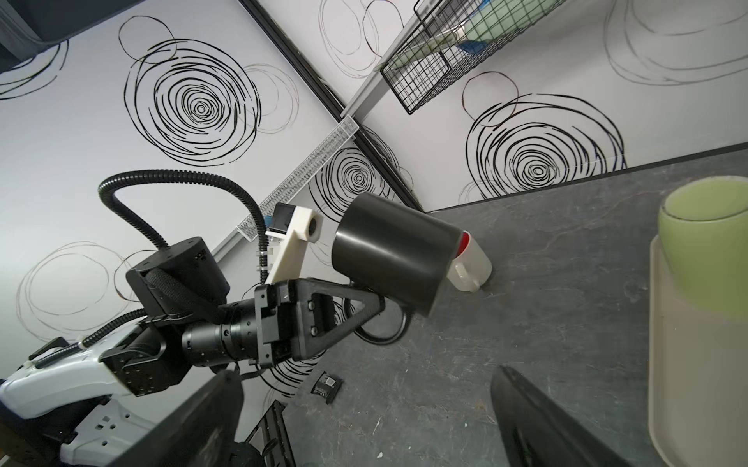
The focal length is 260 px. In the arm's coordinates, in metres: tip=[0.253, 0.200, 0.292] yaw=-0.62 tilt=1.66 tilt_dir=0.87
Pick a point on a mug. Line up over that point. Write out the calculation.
Mug: pixel (395, 258)
Spot straight below the gripper: below the image
Gap right in the image ≈ 0.008 m
Gap up in the image ≈ 0.125 m
Image right, in the arm's axes = (cos(yaw), sin(yaw)) = (cos(-0.62), sin(-0.62)) = (0.814, -0.581)
Image up, in the arm's axes = (-sin(yaw), cos(yaw)) = (0.581, 0.814)
Move = gap right × image right + gap up × image up = 0.008 × (0.814, -0.581) + 0.125 × (0.581, 0.814) = (0.079, 0.097) m
Target = tip + move = (0.253, 0.200) + (0.079, 0.097) = (0.332, 0.297) m
Distance to move = √(0.079² + 0.097²) = 0.125 m
Lined up before the move (within 0.02 m)? 0.125 ≥ 0.02, so no
